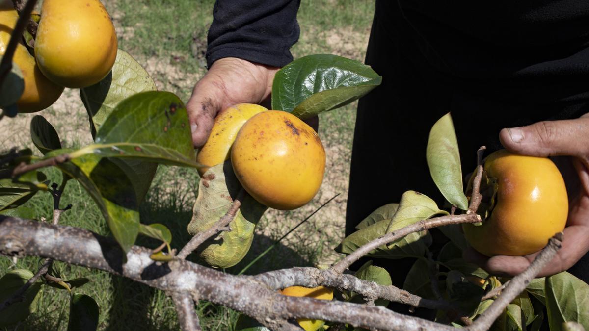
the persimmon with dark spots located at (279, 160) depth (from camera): 50.0 cm
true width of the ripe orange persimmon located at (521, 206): 7.7 cm
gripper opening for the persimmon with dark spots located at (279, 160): 6.9 cm
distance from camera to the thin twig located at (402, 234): 51.8 cm
